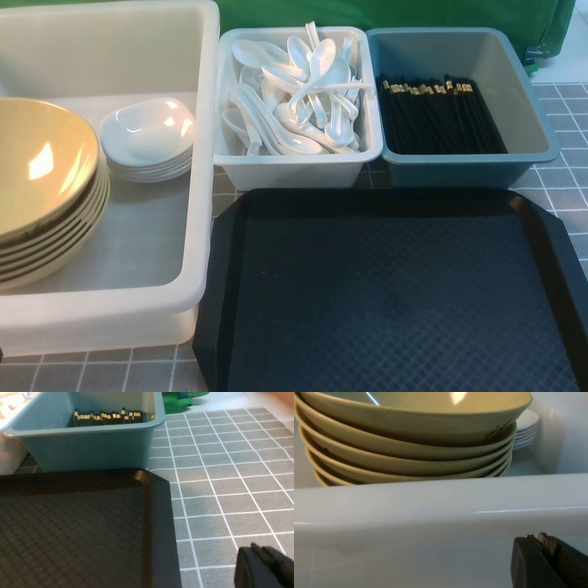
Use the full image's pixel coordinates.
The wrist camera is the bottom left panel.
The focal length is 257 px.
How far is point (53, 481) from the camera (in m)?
0.410
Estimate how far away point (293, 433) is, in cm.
51.6
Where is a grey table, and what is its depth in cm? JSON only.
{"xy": [244, 477], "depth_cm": 40.8}
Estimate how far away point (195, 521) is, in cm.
33.9
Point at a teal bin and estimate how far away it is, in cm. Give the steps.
Location: (88, 448)
Endpoints: (3, 432), (152, 432)
Size in pixels = 152 - 3 = 149 px
True size ≈ 20.3 cm
Depth = focal length * true size / size in pixels = 257 * 20.3 / 149 = 35.0 cm
